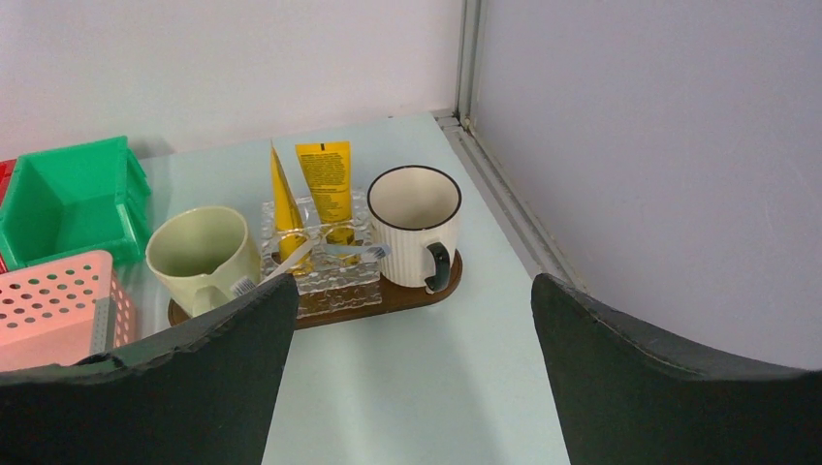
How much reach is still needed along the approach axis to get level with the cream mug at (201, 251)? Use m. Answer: 0.164 metres
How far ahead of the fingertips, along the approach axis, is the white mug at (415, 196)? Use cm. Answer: 22.3 centimetres
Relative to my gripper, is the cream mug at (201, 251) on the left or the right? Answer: left
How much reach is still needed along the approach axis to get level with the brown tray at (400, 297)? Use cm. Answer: 14.2 centimetres
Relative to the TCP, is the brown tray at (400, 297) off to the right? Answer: no
